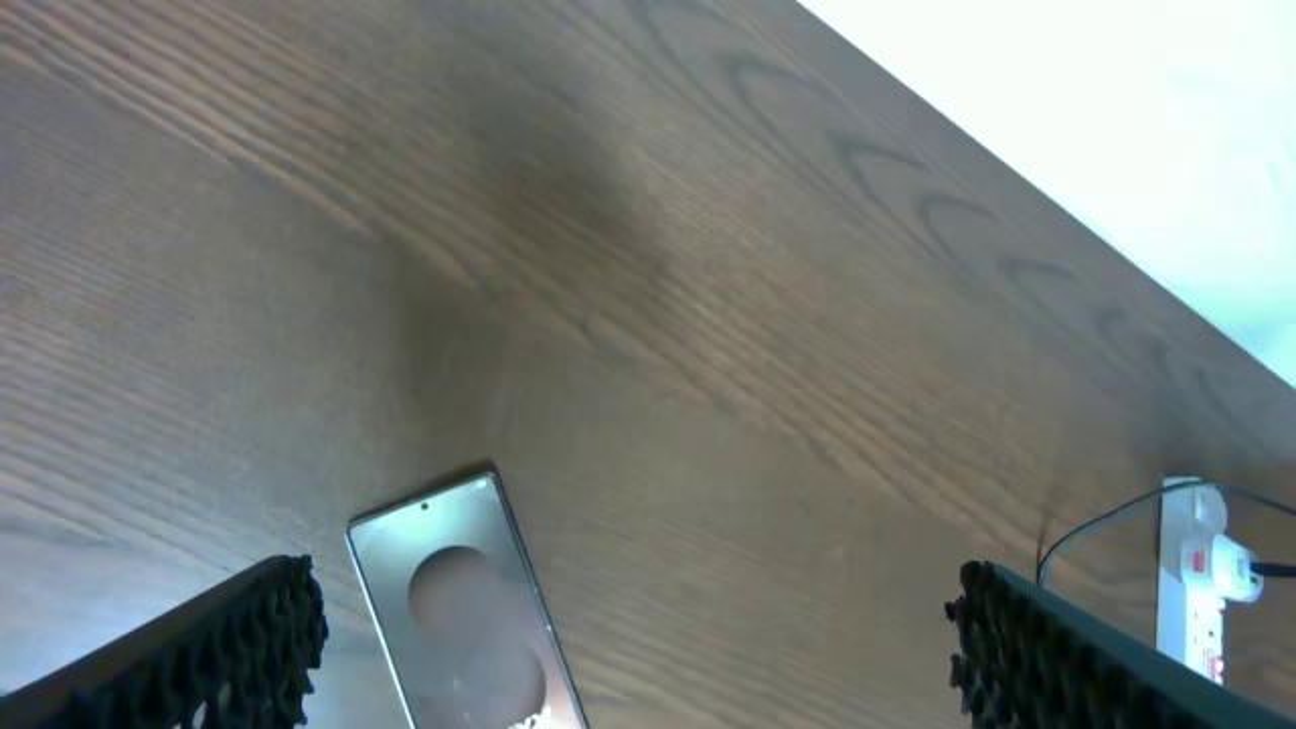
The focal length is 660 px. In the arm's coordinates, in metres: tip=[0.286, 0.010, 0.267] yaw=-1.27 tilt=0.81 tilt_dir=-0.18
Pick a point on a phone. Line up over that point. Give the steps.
Phone: pixel (438, 553)
Going straight down, the gripper lands at: (411, 545)
Offset right in the picture ≈ 0.014 m
Offset up in the picture ≈ -0.004 m
Picture right, in the arm's axes = (cos(yaw), sin(yaw)) = (cos(-1.27), sin(-1.27)) = (0.296, -0.955)
Picture up, in the arm's axes = (-sin(yaw), cos(yaw)) = (0.955, 0.296)
Move = offset right × picture right + offset up × picture up = 0.014 × (0.296, -0.955) + (-0.004) × (0.955, 0.296) = (0.000, -0.015) m
New position = tip + move = (0.286, 0.010) + (0.000, -0.015) = (0.286, -0.005) m
Length of the move = √(0.000² + (-0.015)²) = 0.015 m
Lined up before the move (within 0.02 m)? 0.015 < 0.02, so yes
